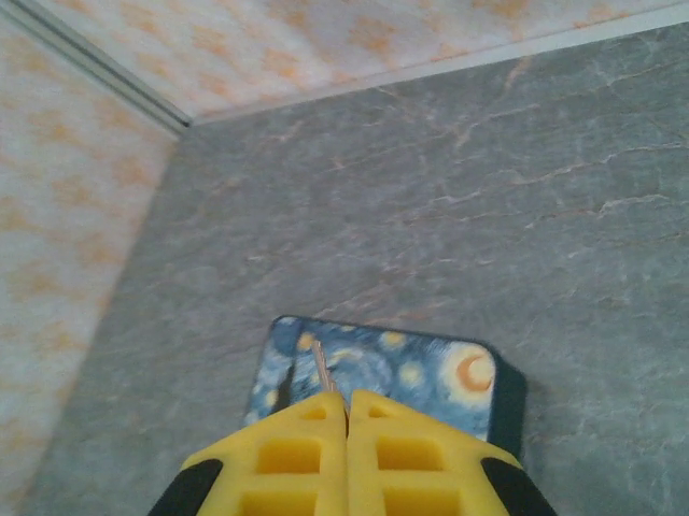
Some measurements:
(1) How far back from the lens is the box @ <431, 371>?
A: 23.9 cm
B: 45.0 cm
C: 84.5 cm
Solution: A
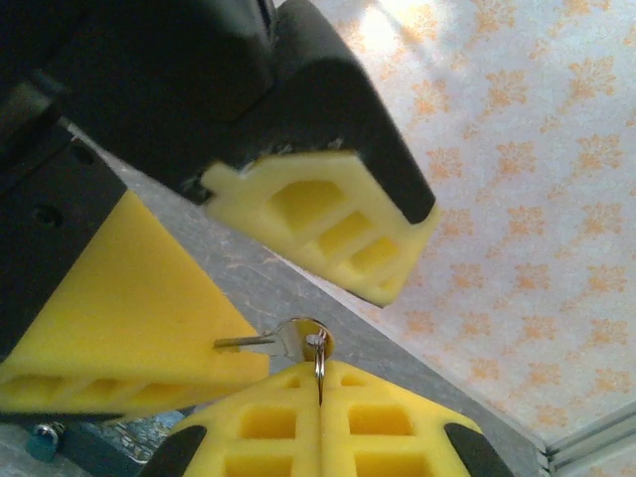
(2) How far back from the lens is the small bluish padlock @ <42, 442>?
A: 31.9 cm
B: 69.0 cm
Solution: A
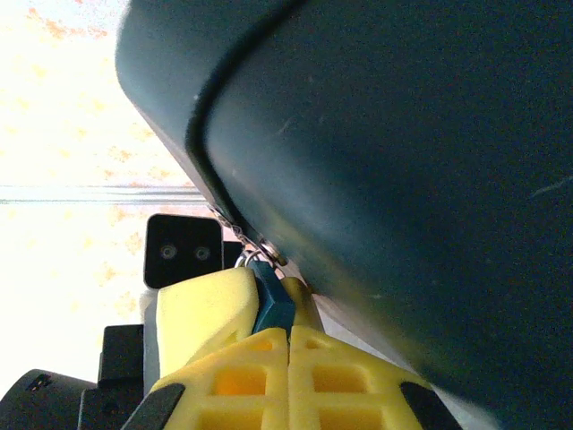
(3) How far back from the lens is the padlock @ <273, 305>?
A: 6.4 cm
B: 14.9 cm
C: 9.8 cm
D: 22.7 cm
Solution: C
